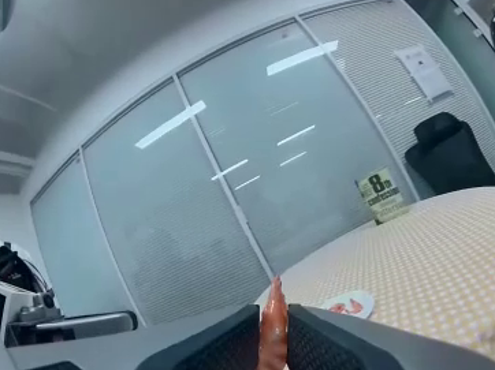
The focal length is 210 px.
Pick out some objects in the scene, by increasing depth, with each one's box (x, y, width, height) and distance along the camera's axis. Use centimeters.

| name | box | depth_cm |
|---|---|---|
| white plate | [320, 291, 55, 28] | 42.0 |
| white paper sheet | [395, 45, 58, 57] | 125.6 |

